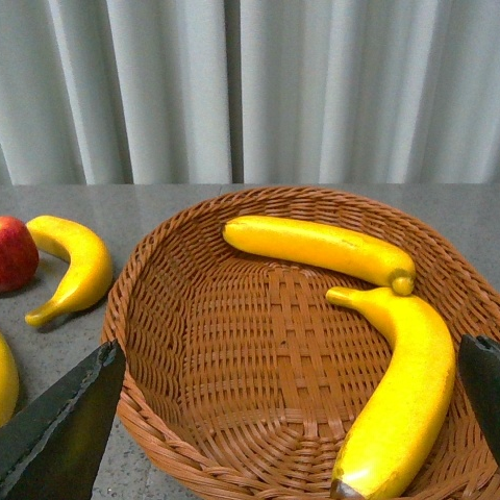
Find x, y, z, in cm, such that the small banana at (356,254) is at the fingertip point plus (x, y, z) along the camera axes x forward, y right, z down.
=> (25.2, 8.7, -2.3)
